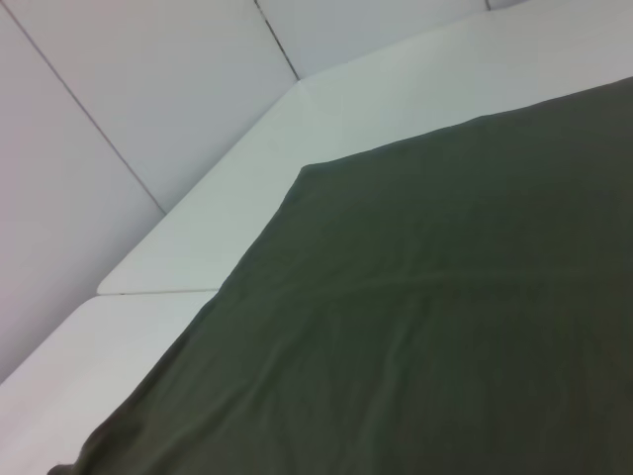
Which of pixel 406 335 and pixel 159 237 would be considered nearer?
pixel 406 335

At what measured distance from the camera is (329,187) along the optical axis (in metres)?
0.702

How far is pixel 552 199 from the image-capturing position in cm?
46.7

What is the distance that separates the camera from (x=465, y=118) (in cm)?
66.2

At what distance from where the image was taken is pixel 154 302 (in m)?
0.701

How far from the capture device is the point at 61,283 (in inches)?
33.22

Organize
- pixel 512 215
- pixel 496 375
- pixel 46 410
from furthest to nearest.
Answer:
1. pixel 46 410
2. pixel 512 215
3. pixel 496 375

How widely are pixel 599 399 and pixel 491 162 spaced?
0.290 m

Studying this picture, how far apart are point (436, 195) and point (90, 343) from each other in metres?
0.433

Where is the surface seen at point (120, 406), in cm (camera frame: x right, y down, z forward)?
(-18.0, 14.8, 53.7)

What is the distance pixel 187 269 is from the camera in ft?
2.393

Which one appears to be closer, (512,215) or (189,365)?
(512,215)

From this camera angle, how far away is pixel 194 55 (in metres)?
1.002

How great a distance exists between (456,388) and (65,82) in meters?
0.738

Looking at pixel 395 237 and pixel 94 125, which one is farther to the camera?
pixel 94 125

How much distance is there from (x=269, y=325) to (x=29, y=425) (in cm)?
28.9

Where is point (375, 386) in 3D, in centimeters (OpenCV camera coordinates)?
(3.5, 9.8, 40.1)

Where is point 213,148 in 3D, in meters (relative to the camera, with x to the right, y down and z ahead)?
(-0.189, -0.156, 1.039)

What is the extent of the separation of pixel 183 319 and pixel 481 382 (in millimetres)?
361

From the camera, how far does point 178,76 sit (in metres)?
0.985

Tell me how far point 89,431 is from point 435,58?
656mm

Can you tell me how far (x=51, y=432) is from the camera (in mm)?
578

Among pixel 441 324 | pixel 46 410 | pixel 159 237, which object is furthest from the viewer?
pixel 159 237
